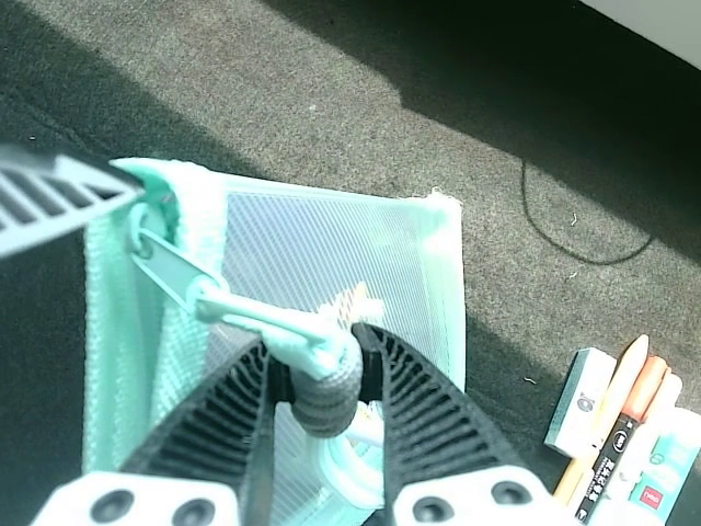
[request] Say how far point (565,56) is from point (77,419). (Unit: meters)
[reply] 0.386 meters
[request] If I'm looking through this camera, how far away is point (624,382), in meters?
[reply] 0.287 meters
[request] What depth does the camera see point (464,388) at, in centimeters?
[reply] 28.6 centimeters
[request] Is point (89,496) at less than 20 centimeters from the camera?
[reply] yes
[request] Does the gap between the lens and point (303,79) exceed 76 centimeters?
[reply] no
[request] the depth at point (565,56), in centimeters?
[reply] 35.3 centimeters
